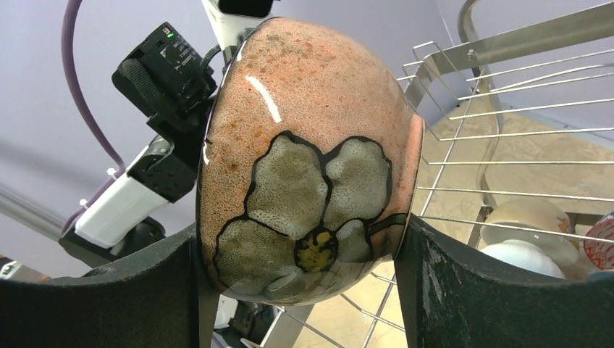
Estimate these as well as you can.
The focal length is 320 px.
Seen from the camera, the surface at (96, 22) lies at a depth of 58.0 cm.
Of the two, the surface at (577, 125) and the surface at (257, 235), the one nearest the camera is the surface at (257, 235).
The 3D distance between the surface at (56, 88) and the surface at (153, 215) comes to 35.2 cm.
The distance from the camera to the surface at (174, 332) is 8.6 cm.
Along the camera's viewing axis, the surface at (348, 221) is 10.1 cm out.
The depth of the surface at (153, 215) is 81.5 cm.
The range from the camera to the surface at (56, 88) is 61.7 cm.
